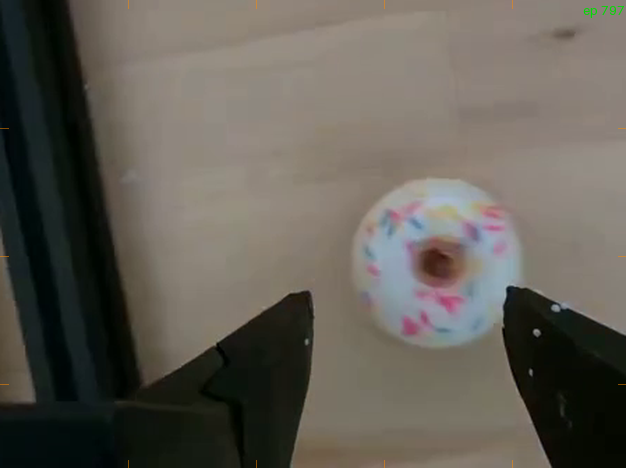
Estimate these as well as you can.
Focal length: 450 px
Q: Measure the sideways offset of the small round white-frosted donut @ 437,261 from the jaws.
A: I'd say 12 mm to the right.
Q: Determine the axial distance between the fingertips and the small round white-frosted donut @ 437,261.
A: About 29 mm.
